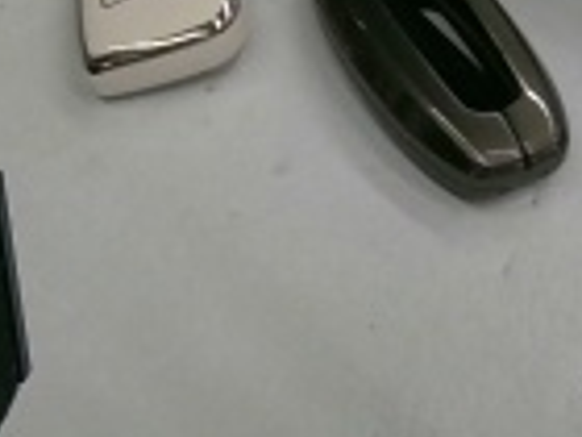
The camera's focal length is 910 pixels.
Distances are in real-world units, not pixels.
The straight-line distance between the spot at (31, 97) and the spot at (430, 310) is 0.108 m.
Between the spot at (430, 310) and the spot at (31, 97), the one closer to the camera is the spot at (430, 310).
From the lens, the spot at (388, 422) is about 0.163 m away.
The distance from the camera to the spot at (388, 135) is 0.207 m.
